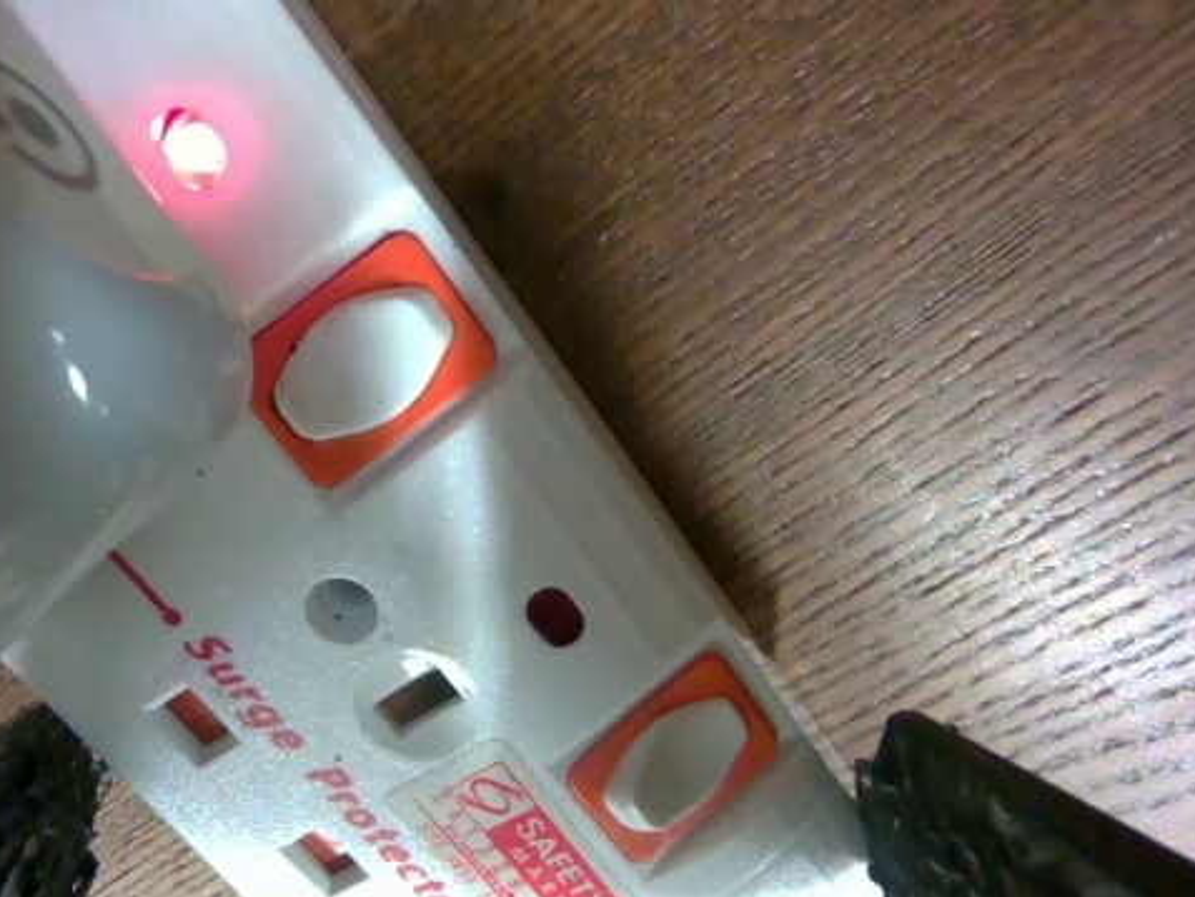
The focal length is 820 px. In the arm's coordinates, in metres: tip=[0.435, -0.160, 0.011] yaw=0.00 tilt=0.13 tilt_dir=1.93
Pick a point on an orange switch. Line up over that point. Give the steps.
Orange switch: at (680, 755)
Where the gripper would land: (484, 747)
Offset right in the image ~ 0.021 m
Offset up in the image ~ 0.004 m
Image right, in the arm's axes = (cos(yaw), sin(yaw)) = (cos(0.00), sin(0.00)) = (1.000, 0.000)
Image up, in the arm's axes = (-sin(yaw), cos(yaw)) = (0.000, 1.000)
Move = offset right * image right + offset up * image up = 0.021 * (1.000, 0.000) + 0.004 * (0.000, 1.000) = (0.021, 0.004) m
Goal = tip + move = (0.435, -0.160) + (0.021, 0.004) = (0.456, -0.156) m
Length of the move = sqrt(0.021**2 + 0.004**2) = 0.021 m
Lined up before the move (within 0.02 m)? 0.021 >= 0.02, so no
